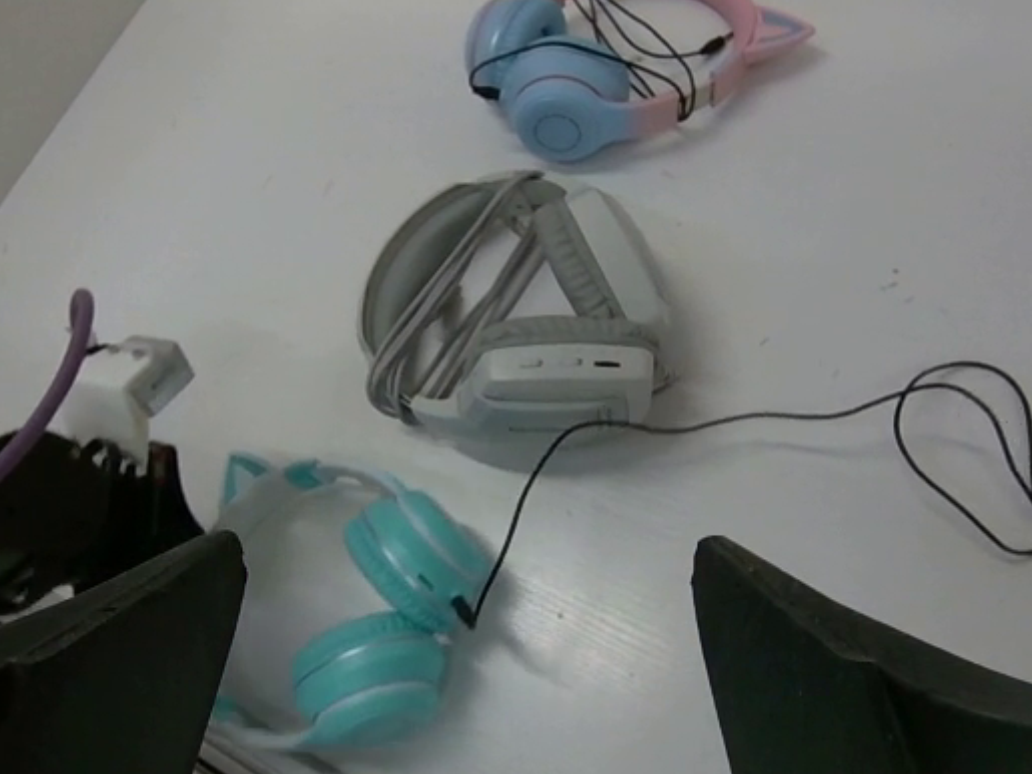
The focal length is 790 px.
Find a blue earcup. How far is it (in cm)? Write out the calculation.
Location: (560, 95)
Opposite edges: (513, 124), (625, 71)
Size in pixels = √((625 − 513)² + (124 − 71)²) = 124 px
True size ≈ 8.3 cm
Distance from the camera = focal length × true size ÷ size in pixels = 790 × 8.3 ÷ 124 = 52.9 cm
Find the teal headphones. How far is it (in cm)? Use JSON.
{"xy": [367, 676], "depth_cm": 41.5}
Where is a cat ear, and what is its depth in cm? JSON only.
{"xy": [782, 33], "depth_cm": 54.1}
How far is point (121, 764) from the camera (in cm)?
10.2
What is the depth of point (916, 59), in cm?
53.0
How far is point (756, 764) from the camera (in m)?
0.113
